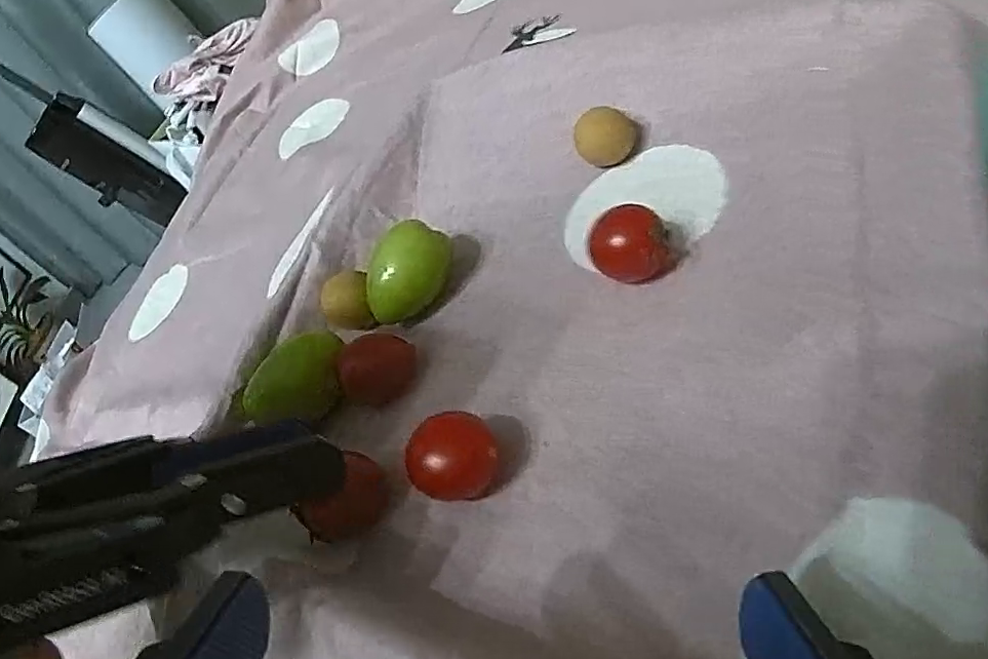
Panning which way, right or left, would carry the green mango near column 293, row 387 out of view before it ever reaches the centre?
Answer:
Right.
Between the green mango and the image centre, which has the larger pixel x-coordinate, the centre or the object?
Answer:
The centre.
